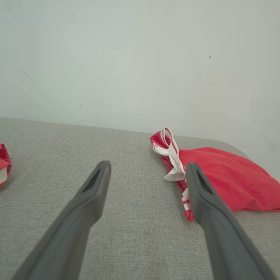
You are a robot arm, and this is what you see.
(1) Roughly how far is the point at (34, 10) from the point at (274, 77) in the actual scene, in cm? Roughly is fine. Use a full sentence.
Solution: The distance from the point at (34, 10) to the point at (274, 77) is 77 cm.
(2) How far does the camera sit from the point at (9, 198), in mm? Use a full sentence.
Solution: The distance from the camera to the point at (9, 198) is 244 mm.
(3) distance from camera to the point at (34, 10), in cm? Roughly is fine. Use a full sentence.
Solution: In camera coordinates, the point at (34, 10) has a depth of 54 cm.
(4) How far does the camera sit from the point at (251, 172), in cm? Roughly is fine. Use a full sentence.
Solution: The depth of the point at (251, 172) is 31 cm.
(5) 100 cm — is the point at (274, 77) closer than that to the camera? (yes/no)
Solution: Yes.
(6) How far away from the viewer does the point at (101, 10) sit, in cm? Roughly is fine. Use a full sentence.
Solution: The point at (101, 10) is at a depth of 54 cm.
